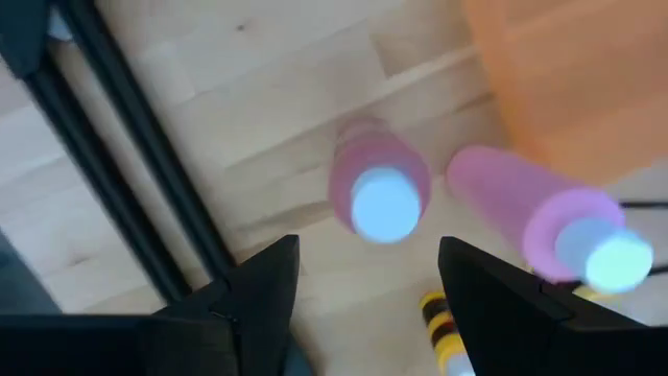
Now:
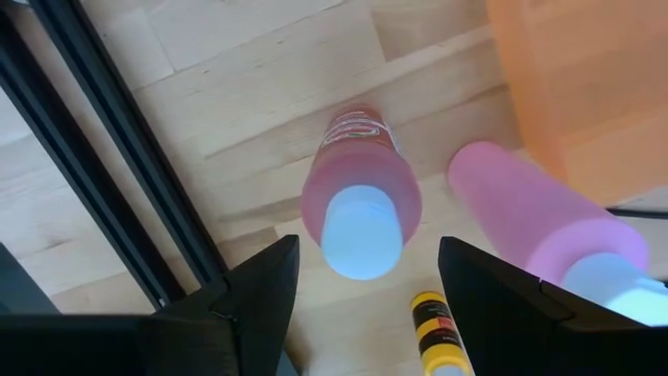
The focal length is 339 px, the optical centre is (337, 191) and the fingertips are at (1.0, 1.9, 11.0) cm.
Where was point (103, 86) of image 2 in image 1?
[134, 109]
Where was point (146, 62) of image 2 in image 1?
[172, 86]
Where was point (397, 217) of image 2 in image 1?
[414, 189]
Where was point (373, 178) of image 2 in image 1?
[391, 161]
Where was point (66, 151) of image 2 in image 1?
[96, 170]
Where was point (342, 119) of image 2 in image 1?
[352, 126]
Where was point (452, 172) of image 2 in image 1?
[450, 174]
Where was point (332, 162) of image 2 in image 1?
[354, 153]
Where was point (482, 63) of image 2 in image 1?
[471, 75]
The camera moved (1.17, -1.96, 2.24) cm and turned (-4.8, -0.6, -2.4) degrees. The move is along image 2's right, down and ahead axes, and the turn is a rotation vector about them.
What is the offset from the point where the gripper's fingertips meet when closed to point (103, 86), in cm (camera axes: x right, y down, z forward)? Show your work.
Match in image 1: (134, 109)
Lens distortion: small
Corrected for the turn = (134, 109) rotated by (4.8, 0.6, 2.4) degrees = (138, 70)
Shift in x = 138 - 103 = 35 px
Pixels from centre = 138 - 337 = -199 px
Depth = (focal length · move right - pixels from centre · move ahead) / shift = (339 · 1.17 - (-199) · 2.24) / 35 = (396.63 - (-445.76)) / 35 = 842.39 / 35 = 24.1 cm
Right of the camera ≈ -16.8 cm
Down from the camera ≈ -7.6 cm
Offset = (right, down, depth) - fingertips = (-16.8, -7.6, 24.1) - (1.0, 1.9, 11.0) = (-17.8, -9.5, 13.1) cm
If I closed now, would that point be between the fingertips? no
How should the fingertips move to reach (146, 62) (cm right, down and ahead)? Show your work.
Match in image 1: (172, 86)
Lens distortion: small
Corrected for the turn = (172, 86) rotated by (4.8, 0.6, 2.4) degrees = (177, 48)
Shift in x = 177 - 146 = 31 px
Pixels from centre = 177 - 337 = -160 px
Depth = (focal length · move right - pixels from centre · move ahead) / shift = (339 · 1.17 - (-160) · 2.24) / 31 = (396.63 - (-358.4)) / 31 = 755.03 / 31 = 24.4 cm
Right of the camera ≈ -13.9 cm
Down from the camera ≈ -9.4 cm
Offset = (right, down, depth) - fingertips = (-13.9, -9.4, 24.4) - (1.0, 1.9, 11.0) = (-14.9, -11.3, 13.4) cm
If I closed now, would that point be between the fingertips? no
